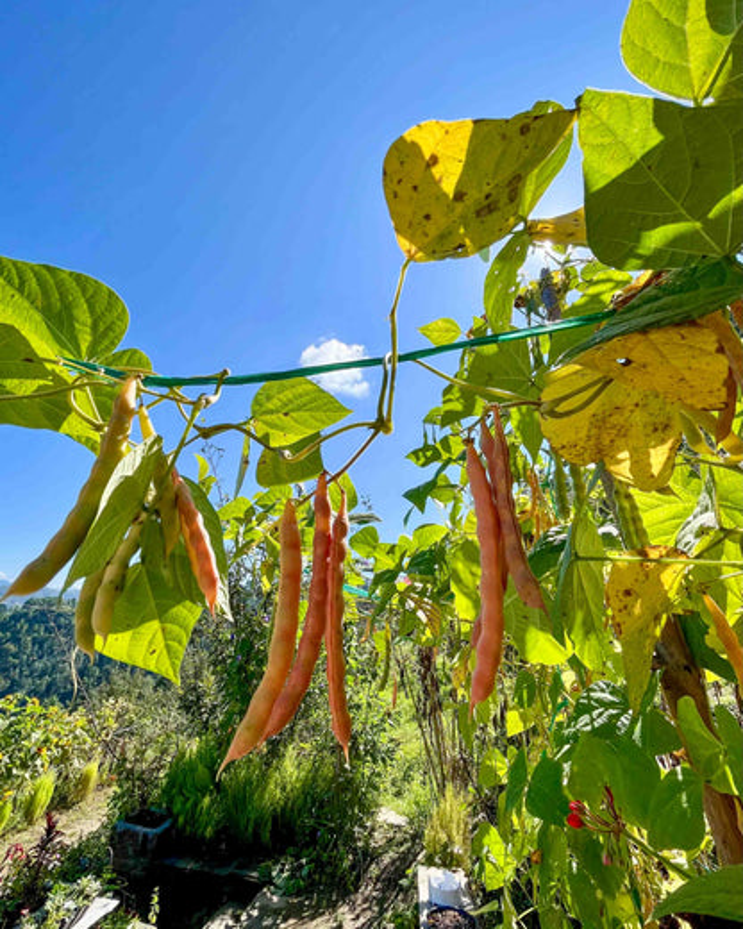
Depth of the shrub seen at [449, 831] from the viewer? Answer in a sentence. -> I'd estimate 219.0 centimeters.
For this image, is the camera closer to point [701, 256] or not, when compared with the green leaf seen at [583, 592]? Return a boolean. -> True
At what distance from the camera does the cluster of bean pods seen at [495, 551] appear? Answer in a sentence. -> The camera is 31.1 centimeters from the cluster of bean pods seen at [495, 551].
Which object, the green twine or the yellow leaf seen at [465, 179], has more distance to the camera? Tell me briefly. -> Farther: the green twine
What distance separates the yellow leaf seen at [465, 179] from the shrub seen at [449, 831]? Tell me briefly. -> Estimated: 237.8 centimeters.
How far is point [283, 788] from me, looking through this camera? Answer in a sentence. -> It's roughly 306.4 centimeters from the lens.
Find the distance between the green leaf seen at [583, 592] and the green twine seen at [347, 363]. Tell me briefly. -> About 20.1 centimeters apart.
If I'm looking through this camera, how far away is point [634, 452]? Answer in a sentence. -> I'd estimate 35.0 centimeters.
